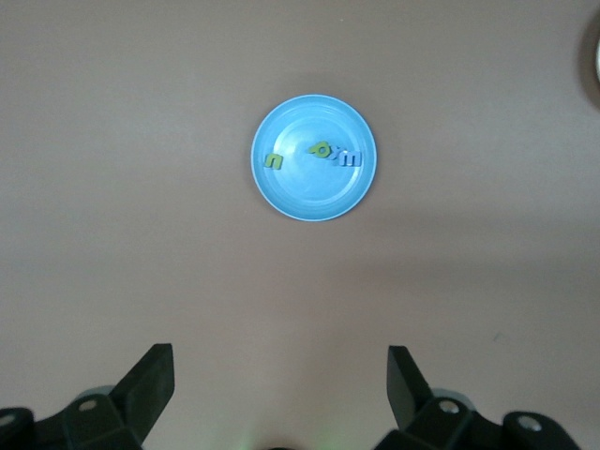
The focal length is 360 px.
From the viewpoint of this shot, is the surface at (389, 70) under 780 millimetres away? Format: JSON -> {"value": true}
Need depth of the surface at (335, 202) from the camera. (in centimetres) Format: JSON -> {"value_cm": 60.5}
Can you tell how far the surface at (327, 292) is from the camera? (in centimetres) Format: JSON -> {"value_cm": 64.3}
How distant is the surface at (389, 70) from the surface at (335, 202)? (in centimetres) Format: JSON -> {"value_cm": 22.8}
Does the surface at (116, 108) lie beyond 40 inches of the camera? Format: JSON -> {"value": false}
